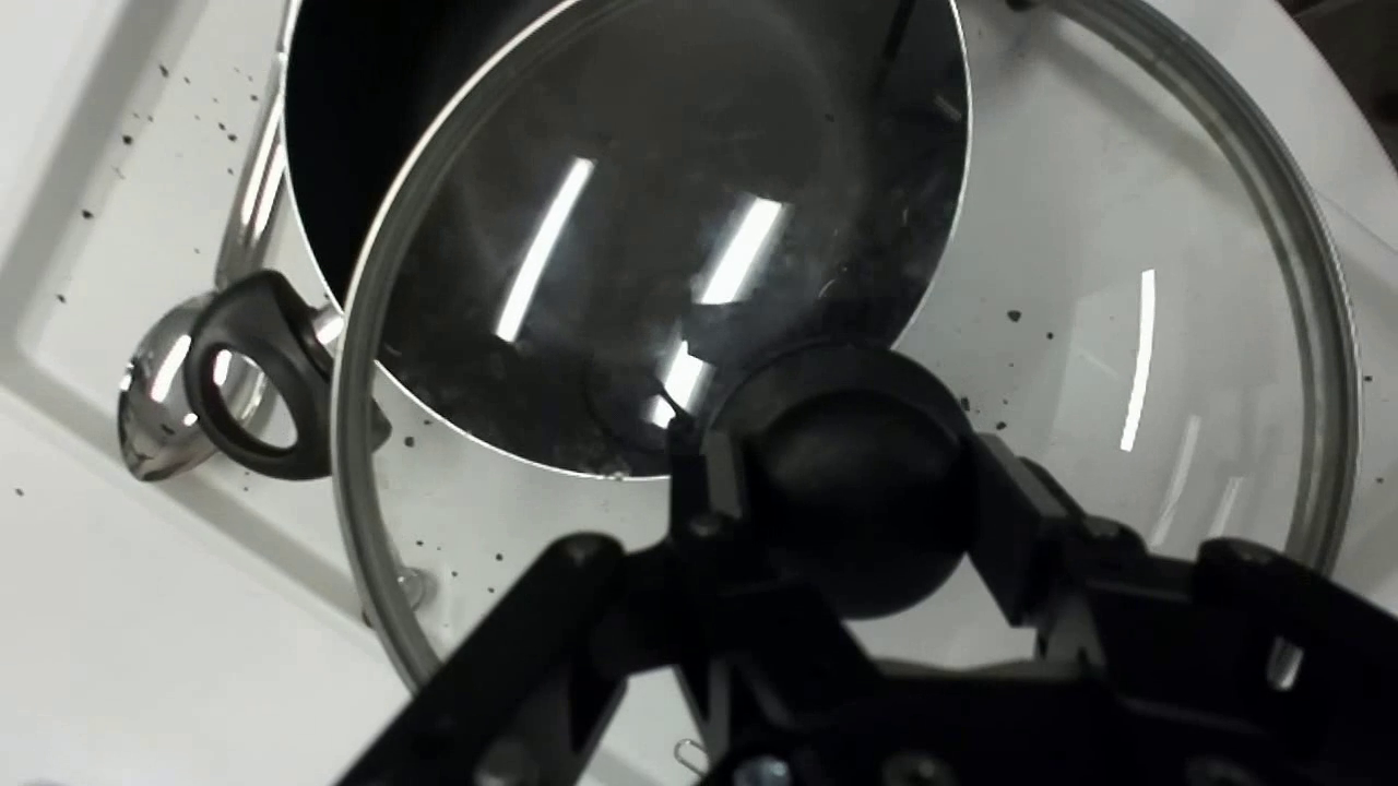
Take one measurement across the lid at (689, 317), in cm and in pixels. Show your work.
Physical size ≈ 23.7 cm
Edges: (339, 362), (1324, 236)
Size in pixels = √((1324 − 339)² + (362 − 236)²) = 993 px
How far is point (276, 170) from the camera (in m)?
0.391
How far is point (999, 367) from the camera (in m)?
0.390
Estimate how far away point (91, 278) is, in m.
0.411
